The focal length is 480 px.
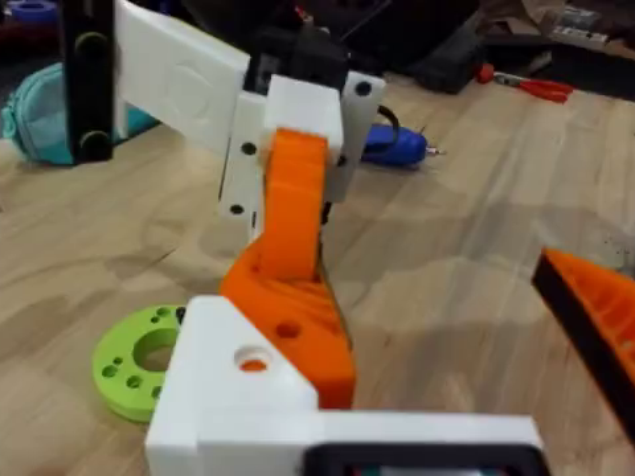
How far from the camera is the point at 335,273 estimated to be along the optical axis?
1.424 ft

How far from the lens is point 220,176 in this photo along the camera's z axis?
0.553 metres

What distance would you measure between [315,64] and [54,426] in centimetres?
27.0

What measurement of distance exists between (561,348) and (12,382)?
1.327ft

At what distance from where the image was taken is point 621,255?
1.593 feet

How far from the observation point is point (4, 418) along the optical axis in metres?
0.303

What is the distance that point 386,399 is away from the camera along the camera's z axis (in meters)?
0.334

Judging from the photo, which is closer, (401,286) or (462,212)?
(401,286)

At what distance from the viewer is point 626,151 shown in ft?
2.213

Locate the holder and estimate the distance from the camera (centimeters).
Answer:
(114, 374), 32.0 centimeters

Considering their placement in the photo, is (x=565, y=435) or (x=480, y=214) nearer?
(x=565, y=435)

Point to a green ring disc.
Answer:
(140, 364)

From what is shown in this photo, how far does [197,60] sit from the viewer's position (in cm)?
25.5

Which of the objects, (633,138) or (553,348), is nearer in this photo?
(553,348)

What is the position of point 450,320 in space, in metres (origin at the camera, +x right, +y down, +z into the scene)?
(0.110, 0.068, 0.398)

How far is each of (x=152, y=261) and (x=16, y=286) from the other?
0.356 feet

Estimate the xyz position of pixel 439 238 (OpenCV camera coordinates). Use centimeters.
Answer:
(12.3, 0.1, 48.6)

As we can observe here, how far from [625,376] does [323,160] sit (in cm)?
10.9

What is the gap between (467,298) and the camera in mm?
421
